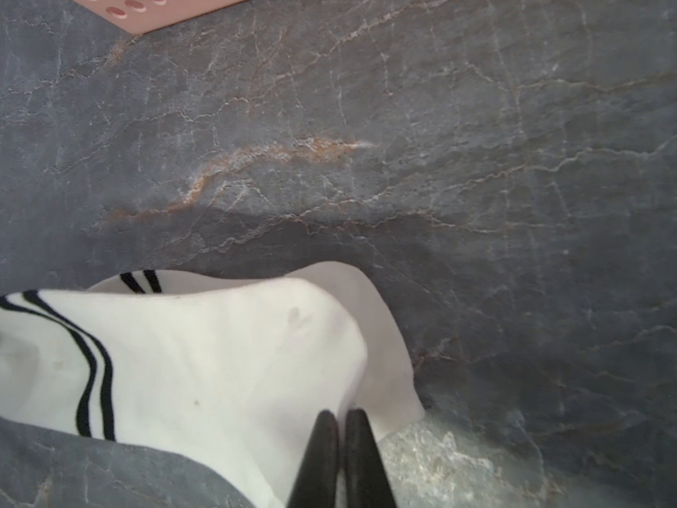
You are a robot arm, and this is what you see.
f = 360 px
Q1. Where along the depth axis is the surface at (160,459), counting from the camera (centimetres)?
A1. 19.1cm

Q2. Let me know the depth of the surface at (554,332). [centimetres]
A2. 12.5cm

Q3. Compute the depth of the surface at (616,316) in camera coordinates. [centimetres]
A3. 11.8cm

Q4. How far does the surface at (427,139) lie from the point of view of this shot (centimetres)?
A4. 14.3cm

Q5. What's the front-to-back distance from the surface at (404,330) to the surface at (104,106), relative to the camera (centimetres)?
A5. 7.7cm

Q6. Depth to the surface at (649,448), please. [centimetres]
A6. 11.4cm

